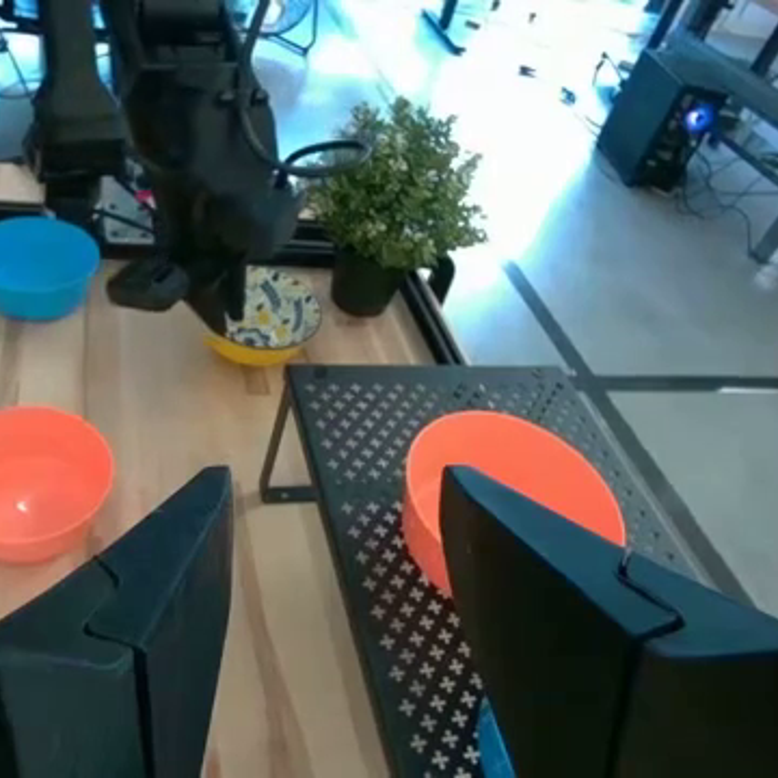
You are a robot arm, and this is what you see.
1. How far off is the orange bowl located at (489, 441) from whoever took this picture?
40.4 cm
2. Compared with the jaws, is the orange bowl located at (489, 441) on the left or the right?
Right
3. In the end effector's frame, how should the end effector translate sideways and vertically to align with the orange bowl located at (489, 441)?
Right 10.5 cm; down 11.6 cm
